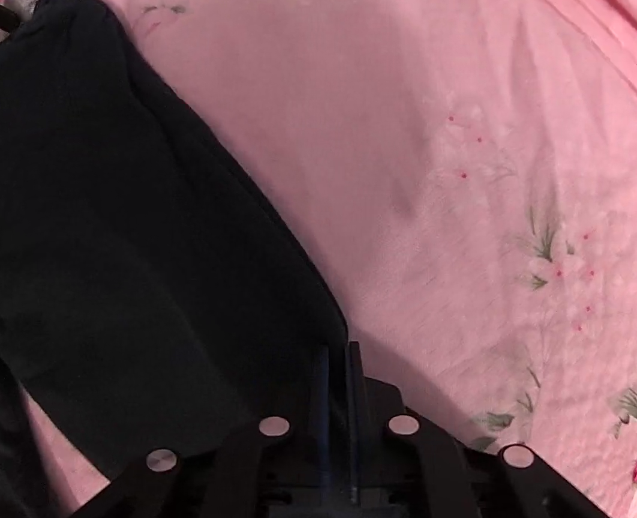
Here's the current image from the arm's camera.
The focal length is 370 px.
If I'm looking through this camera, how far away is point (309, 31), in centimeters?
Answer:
15.1
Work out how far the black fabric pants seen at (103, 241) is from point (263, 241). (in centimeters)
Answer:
7.3
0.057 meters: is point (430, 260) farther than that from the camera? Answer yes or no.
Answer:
Yes.
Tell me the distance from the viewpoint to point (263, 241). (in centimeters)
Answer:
13.1
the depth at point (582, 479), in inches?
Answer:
4.5
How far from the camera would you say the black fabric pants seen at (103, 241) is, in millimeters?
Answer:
139
